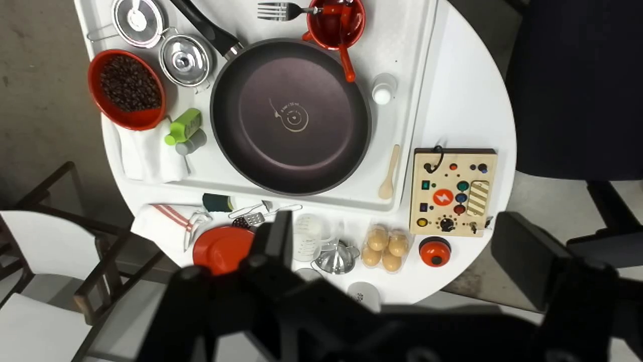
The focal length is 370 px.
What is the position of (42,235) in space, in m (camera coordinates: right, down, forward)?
(-1.180, 0.227, 1.559)

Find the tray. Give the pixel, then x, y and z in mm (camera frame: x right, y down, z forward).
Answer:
(391, 122), at (134, -115, 716)

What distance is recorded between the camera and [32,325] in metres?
1.570

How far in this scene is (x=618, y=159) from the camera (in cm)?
81.0

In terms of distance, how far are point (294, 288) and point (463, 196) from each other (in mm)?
703

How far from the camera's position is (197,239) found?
93.9cm

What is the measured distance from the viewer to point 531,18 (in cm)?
78.0

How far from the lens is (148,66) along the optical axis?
2.250ft

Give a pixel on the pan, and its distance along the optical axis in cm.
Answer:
(293, 120), 74.7 cm

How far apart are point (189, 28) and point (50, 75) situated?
4.580 feet

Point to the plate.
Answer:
(220,246)

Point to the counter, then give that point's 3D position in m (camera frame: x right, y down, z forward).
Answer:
(461, 105), at (0.258, -0.141, 0.679)

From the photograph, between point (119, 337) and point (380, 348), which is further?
point (119, 337)

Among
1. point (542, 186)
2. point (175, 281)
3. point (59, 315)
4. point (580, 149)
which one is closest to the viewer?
point (175, 281)

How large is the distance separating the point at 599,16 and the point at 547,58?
0.104 meters

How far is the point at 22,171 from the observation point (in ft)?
6.586

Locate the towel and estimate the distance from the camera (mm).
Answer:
(163, 228), 907 mm

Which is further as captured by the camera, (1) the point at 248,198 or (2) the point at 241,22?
(1) the point at 248,198

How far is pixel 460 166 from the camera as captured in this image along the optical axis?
2.321 ft

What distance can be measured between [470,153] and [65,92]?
1.810 metres

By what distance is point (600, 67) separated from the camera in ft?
2.428

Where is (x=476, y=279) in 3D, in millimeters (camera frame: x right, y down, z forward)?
(747, 472, 1777)
